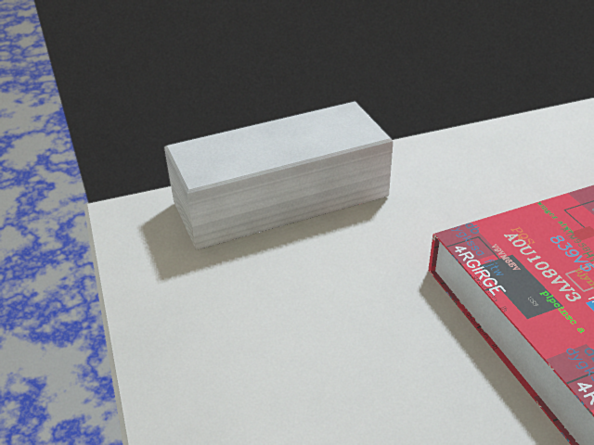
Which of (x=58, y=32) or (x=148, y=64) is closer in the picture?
(x=58, y=32)

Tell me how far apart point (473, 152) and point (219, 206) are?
0.474 feet

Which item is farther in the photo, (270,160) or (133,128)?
(133,128)

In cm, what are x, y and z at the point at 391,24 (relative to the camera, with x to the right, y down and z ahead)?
(8.2, -17.3, 61.4)

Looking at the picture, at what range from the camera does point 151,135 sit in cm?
60.5

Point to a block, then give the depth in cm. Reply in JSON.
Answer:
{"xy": [277, 172], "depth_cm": 30.3}

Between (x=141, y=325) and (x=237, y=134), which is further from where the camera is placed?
(x=237, y=134)

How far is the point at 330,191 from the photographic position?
32.1cm

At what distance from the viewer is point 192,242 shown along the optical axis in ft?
1.029

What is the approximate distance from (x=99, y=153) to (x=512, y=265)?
1.381 feet

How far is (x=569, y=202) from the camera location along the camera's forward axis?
298mm

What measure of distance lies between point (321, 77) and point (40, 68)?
4.882ft

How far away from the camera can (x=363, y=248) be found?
310 mm

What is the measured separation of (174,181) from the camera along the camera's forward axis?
318mm

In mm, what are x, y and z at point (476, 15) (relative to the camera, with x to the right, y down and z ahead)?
(163, -188, 637)

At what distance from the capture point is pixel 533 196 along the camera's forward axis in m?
0.337

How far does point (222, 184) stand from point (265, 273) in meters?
0.042

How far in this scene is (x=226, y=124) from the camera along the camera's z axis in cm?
62.2
